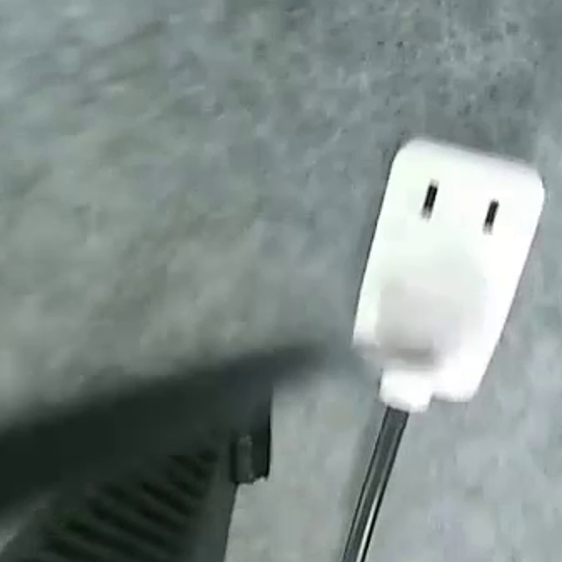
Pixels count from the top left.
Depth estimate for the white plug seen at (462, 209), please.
14.6 cm
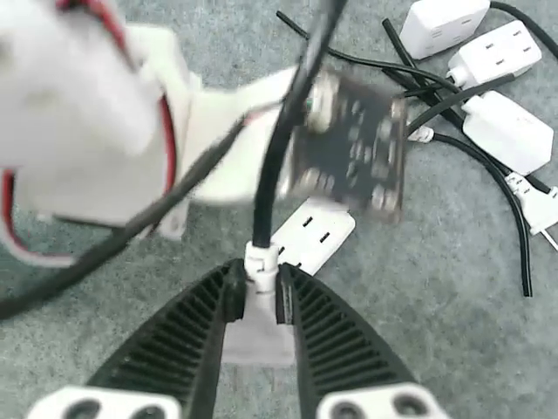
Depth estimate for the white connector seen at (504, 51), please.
24.3 cm
